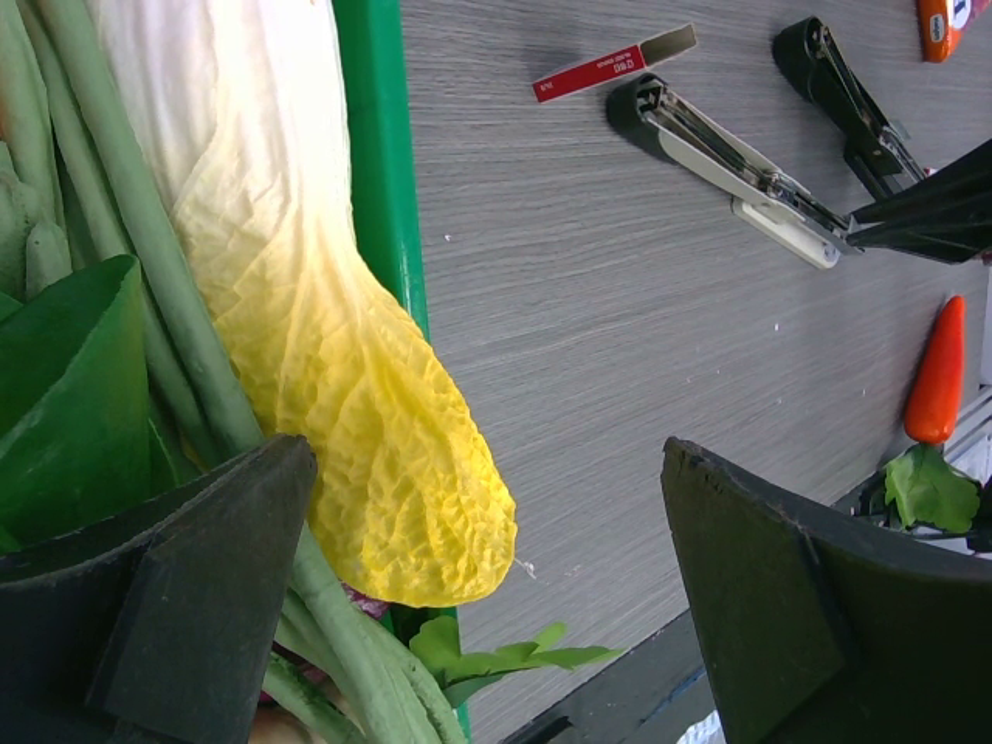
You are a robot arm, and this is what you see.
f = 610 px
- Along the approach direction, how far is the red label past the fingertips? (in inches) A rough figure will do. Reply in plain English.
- 8 inches in the pointing direction.
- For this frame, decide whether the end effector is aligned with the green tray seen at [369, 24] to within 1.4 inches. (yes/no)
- no
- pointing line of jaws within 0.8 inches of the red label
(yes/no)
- no
